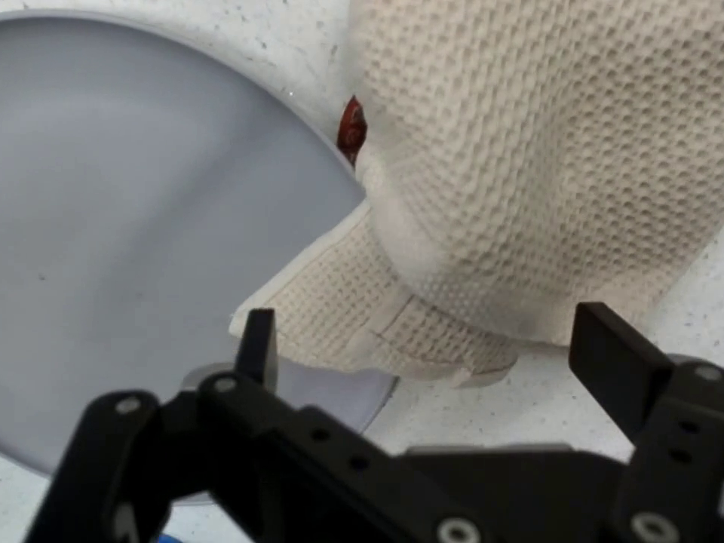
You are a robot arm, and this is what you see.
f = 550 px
[request] I'd like to know the distance between the spot at column 138, row 355 and the round grey plate at column 59, row 227. [cm] No need to be exact.
[reply] 8cm.
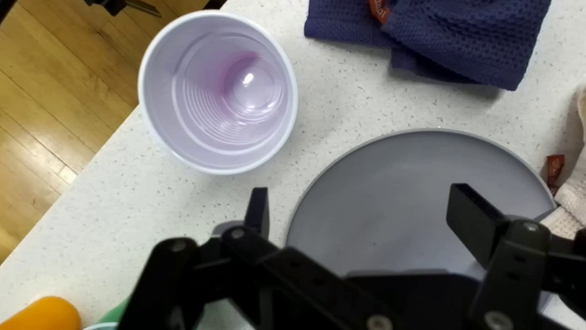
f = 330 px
[request] I'd like to know the distance between the purple cup at column 217, row 91 and the spot at column 115, row 233. [cm] No need to be exact.
[reply] 19cm.
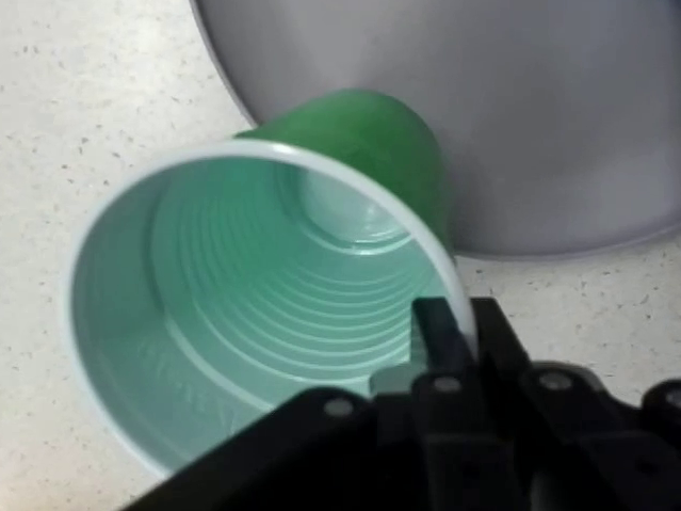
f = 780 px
[request] I'd like to know the distance between the spot at column 673, row 81 and the spot at column 195, row 111. [cm] No need to be exact.
[reply] 19cm.
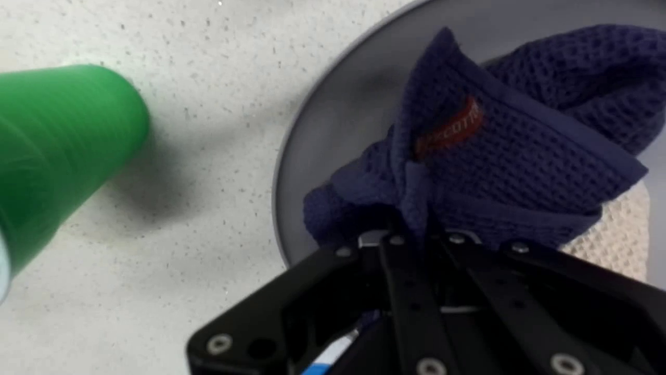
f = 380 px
[request] I'd like to know the distance between the dark blue waffle cloth at column 510, row 151 and the spot at column 594, row 260. [cm] No need to be exact.
[reply] 9cm.
